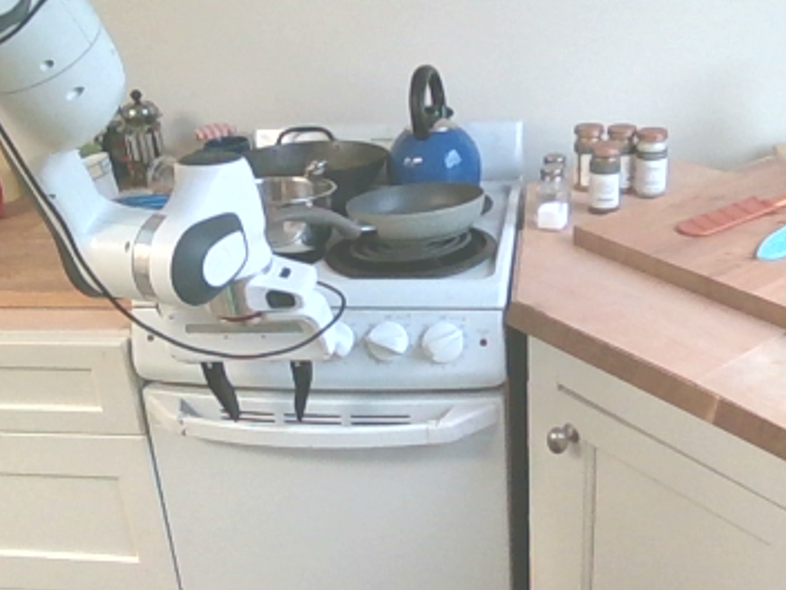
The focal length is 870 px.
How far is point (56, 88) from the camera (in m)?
0.668
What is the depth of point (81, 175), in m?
0.849
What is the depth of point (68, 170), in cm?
82.7
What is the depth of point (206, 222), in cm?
85.8
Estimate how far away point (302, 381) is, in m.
1.039
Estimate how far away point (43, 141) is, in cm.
71.1
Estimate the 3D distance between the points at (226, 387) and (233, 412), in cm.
3.8
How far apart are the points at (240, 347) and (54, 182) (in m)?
0.301
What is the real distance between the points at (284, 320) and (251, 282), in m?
0.068
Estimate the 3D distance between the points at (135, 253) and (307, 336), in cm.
23.1
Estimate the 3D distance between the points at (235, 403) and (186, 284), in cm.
28.3
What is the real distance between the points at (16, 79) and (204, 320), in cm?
41.5
